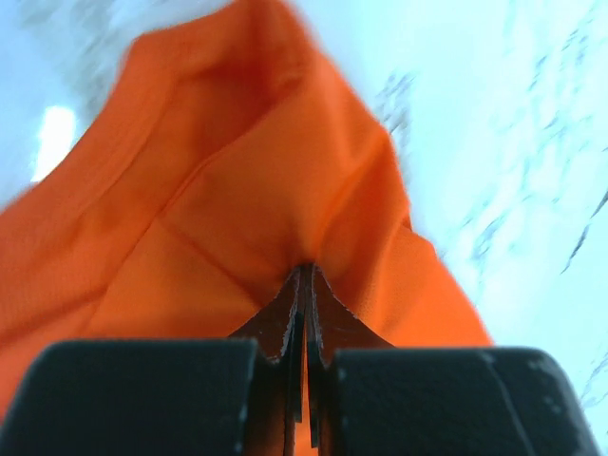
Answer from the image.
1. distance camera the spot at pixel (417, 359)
3.3 centimeters
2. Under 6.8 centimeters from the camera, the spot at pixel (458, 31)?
Nope
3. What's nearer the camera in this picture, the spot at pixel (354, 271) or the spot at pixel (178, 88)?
The spot at pixel (178, 88)
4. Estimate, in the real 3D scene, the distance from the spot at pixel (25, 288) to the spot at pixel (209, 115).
8.2 centimeters
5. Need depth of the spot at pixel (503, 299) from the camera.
20.7 centimeters
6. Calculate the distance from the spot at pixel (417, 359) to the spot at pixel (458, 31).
15.0 centimeters
